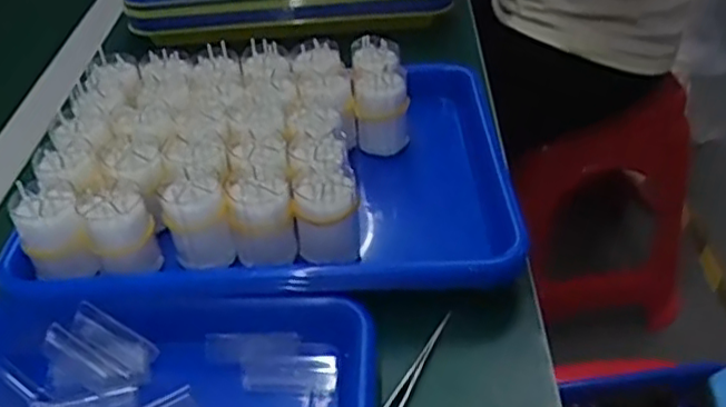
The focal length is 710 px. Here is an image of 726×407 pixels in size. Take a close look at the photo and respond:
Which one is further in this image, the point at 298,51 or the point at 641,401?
the point at 641,401

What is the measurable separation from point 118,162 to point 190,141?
0.05m

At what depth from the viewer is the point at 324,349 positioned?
0.42 meters

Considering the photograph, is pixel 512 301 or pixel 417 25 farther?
pixel 417 25

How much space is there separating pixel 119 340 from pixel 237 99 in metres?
0.20

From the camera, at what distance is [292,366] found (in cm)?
41.9

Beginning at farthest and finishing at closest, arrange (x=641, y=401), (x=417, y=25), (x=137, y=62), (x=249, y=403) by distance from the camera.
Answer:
1. (x=417, y=25)
2. (x=641, y=401)
3. (x=137, y=62)
4. (x=249, y=403)

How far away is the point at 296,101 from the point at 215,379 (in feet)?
0.70

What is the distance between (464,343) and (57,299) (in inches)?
9.83

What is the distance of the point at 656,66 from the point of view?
113.0 cm

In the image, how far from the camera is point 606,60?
1.14m

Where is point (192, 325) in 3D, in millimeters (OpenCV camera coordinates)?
(-104, 74, 434)

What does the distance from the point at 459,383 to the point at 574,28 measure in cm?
81.9

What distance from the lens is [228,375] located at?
0.42m

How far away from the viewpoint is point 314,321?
42.9 cm

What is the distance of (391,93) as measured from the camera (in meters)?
0.54

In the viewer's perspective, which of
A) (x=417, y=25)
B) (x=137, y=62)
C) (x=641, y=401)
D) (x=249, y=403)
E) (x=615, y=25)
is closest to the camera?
(x=249, y=403)

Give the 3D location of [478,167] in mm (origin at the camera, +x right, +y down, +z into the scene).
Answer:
(88, -28, 540)

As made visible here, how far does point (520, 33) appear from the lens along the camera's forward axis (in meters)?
1.20

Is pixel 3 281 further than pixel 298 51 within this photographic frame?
No

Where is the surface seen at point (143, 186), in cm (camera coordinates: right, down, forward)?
(-13.9, -1.1, 44.8)

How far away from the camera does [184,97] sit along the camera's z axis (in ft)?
1.75

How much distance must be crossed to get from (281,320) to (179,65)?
253 millimetres
